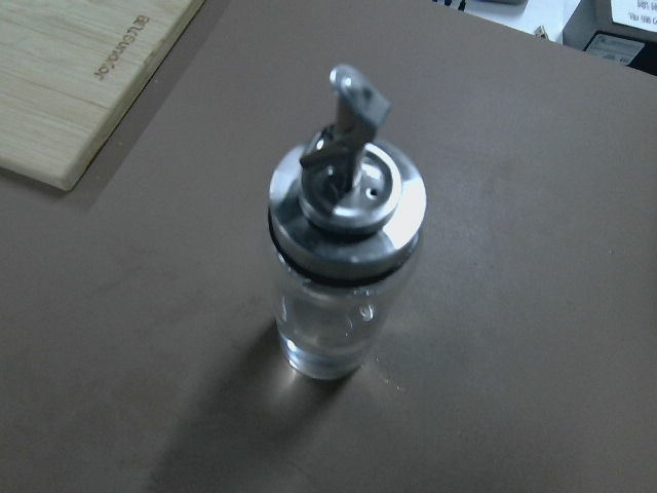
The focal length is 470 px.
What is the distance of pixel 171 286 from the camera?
305 millimetres

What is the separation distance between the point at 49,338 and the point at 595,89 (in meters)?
0.445

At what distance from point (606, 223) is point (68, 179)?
37.7 cm

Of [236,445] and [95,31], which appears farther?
[95,31]

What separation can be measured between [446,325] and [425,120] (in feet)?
0.532

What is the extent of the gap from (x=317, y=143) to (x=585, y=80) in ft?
1.169

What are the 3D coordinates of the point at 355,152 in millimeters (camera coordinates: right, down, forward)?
(7, -25, 126)

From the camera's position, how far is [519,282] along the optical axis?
0.319 m

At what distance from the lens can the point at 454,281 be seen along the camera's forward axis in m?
0.317

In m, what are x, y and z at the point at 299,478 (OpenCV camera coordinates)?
(-0.017, 0.130, 0.264)

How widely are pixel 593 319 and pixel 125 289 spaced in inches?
11.98

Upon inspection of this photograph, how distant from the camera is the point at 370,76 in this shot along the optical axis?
15.15 inches

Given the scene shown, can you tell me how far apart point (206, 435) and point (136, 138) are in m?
0.215

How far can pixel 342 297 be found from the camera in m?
0.160

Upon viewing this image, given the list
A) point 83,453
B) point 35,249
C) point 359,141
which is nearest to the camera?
point 359,141

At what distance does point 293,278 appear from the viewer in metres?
0.161

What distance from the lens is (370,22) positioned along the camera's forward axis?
410 mm

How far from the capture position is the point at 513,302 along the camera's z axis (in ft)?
1.029

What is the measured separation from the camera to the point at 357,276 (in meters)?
0.150

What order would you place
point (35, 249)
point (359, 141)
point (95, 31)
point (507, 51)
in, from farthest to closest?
point (507, 51) > point (95, 31) > point (35, 249) > point (359, 141)

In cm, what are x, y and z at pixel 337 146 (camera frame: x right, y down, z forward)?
(0.2, -2.6, 12.6)

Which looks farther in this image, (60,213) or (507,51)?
(507,51)

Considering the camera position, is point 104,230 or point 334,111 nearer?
point 104,230
